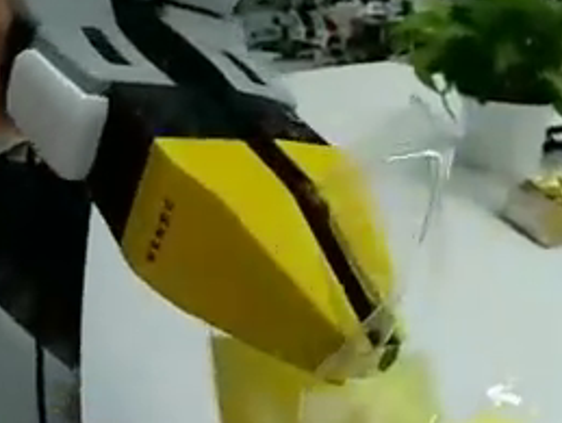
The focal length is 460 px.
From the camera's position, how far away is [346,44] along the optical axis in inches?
205.63

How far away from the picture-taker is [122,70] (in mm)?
91

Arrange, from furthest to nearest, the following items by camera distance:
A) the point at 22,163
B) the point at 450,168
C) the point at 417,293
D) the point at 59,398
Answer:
the point at 22,163
the point at 450,168
the point at 417,293
the point at 59,398

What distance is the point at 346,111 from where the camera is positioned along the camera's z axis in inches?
44.36

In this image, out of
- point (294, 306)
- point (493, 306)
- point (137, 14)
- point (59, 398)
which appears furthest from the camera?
point (493, 306)

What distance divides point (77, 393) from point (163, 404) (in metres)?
0.093

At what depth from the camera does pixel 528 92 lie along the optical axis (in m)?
0.592

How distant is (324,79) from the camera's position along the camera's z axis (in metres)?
1.600

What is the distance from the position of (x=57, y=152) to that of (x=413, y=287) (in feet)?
1.387

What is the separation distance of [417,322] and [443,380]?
7.8 centimetres

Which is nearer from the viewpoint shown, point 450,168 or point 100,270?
point 100,270

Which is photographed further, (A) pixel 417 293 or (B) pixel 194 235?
(A) pixel 417 293

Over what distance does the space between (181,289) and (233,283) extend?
1.2cm

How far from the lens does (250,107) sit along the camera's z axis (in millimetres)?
105

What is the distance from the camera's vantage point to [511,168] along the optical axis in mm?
675

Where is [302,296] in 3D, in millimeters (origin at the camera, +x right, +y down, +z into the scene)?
(3, 13, 68)

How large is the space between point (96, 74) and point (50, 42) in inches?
0.68

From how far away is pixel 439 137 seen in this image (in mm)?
882

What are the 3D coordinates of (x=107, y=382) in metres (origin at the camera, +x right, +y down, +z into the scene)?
(-0.160, 0.153, 0.376)

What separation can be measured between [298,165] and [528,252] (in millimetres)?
493

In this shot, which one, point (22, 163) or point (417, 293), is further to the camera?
point (22, 163)

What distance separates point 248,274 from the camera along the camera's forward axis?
2.80 inches

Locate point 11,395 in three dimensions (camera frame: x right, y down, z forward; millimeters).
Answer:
(-212, 138, 291)
